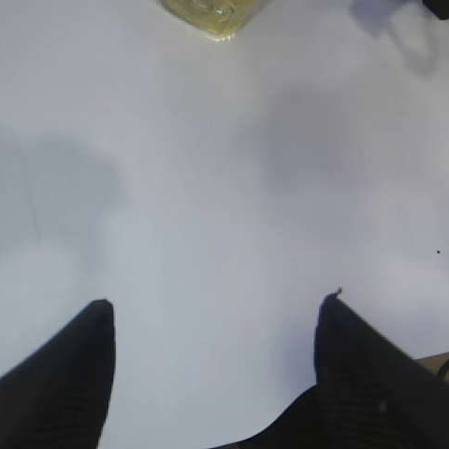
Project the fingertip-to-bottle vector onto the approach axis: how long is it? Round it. approximately 21 centimetres
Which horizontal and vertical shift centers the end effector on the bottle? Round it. right 0 centimetres / up 8 centimetres
